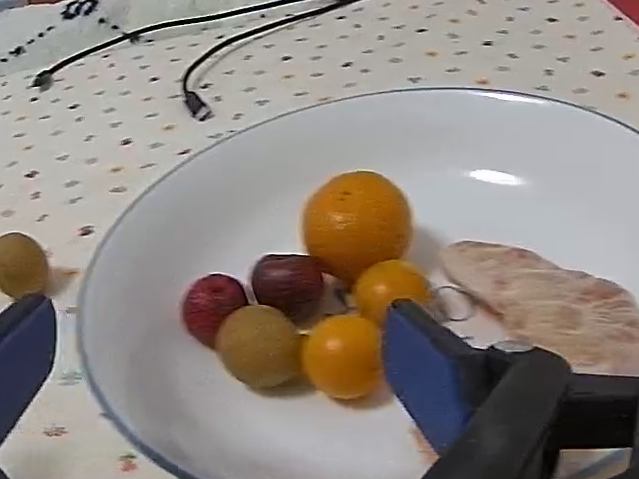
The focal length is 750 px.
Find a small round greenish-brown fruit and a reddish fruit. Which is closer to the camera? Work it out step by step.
Small round greenish-brown fruit: pixel (257, 343), depth ≈ 21.5 cm
Reddish fruit: pixel (291, 284), depth ≈ 23.9 cm
Comparison: 21.5 < 23.9
Closer to the camera: small round greenish-brown fruit
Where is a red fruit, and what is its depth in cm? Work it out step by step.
Location: (213, 298)
Edge pixels: (189, 330), (233, 278)
Size in the image = √((233 - 189)² + (330 - 278)²) = 68 px
Real size ≈ 2.3 cm
Depth = focal length × real size / size in the image = 750 × 2.3 / 68 = 25.4 cm
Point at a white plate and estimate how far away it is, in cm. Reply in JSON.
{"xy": [557, 180], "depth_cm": 25.9}
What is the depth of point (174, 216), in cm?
27.9
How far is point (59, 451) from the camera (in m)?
0.223
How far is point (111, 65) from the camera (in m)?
0.538
